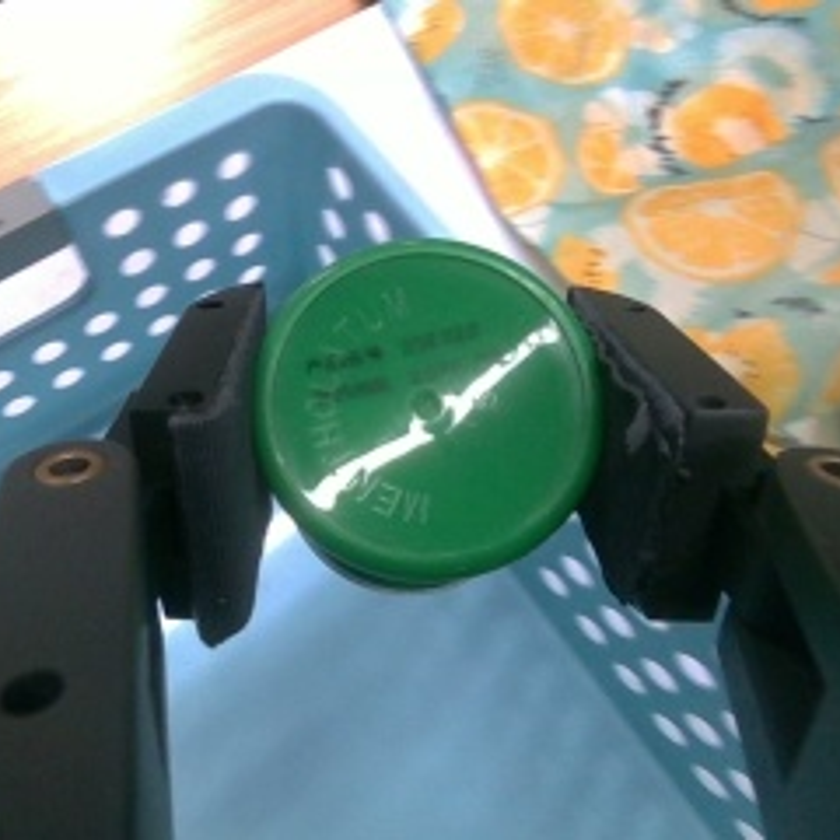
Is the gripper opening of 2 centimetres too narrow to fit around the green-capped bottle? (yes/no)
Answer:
Yes.
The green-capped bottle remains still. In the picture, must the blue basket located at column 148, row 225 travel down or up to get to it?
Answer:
Down.
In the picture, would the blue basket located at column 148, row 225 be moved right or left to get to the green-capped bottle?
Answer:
Right.
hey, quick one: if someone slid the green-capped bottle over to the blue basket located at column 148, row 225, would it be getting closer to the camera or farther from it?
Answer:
Farther.
